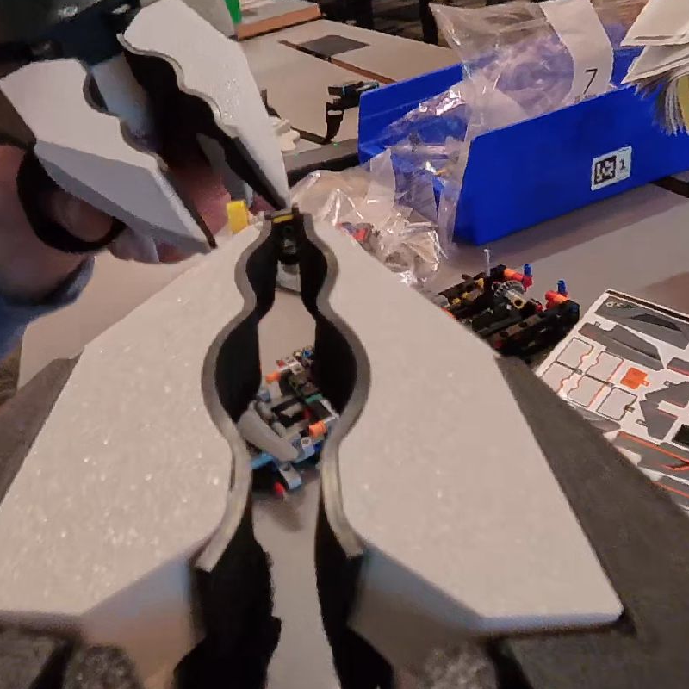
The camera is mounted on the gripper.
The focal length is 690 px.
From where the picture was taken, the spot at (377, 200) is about 0.645 m away.
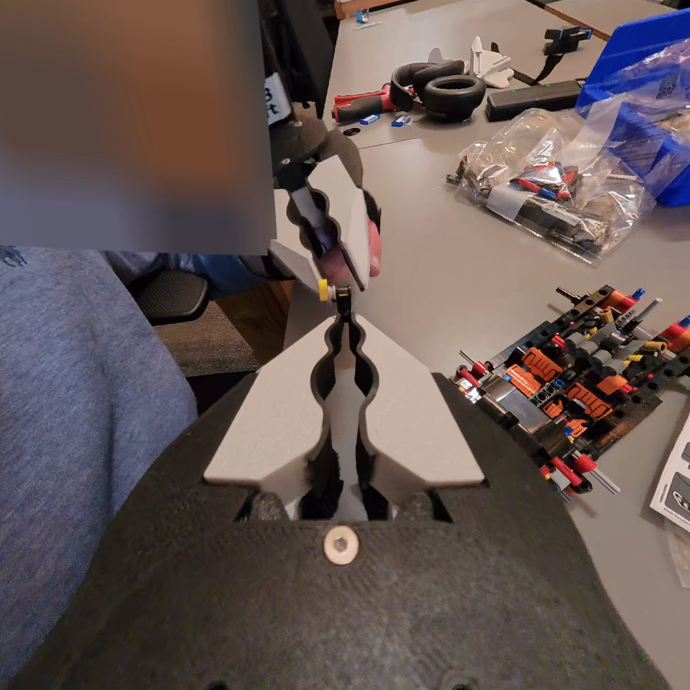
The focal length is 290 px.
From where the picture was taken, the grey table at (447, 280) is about 0.299 m away.
